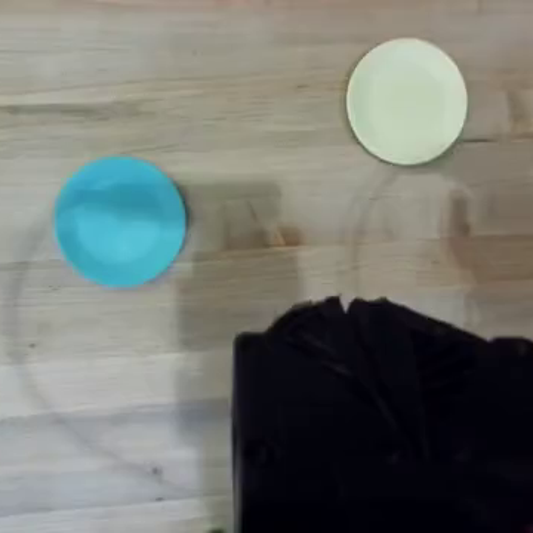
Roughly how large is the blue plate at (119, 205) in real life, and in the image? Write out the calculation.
Actual size ≈ 11.5 cm
Edges: (55, 222), (185, 222)
Apparent size = 185 - 55 = 130 px
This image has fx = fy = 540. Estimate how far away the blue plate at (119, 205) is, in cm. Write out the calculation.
Depth = focal length × actual size / apparent size = 540 × 11.5 / 130 = 47.8 cm
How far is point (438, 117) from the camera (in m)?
0.51
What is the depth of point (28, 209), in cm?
47.9
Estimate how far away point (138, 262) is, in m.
0.48
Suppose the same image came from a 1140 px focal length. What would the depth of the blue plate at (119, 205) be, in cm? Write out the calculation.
Depth = focal length × actual size / apparent size = 1140 × 11.5 / 130 = 100.8 cm
